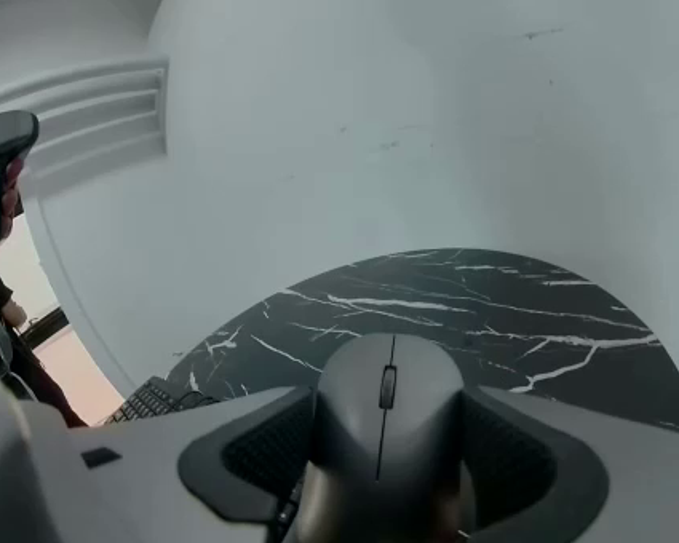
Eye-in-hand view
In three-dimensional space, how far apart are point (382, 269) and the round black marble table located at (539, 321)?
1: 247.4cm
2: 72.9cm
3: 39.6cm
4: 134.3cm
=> 3
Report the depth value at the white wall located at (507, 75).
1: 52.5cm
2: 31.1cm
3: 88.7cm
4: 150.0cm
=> 2
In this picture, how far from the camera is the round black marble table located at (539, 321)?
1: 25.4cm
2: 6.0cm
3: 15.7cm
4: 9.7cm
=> 1
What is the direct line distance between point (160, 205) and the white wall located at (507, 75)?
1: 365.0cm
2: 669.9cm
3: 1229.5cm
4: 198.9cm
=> 4
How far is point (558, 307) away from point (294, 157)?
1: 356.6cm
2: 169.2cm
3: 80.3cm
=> 3
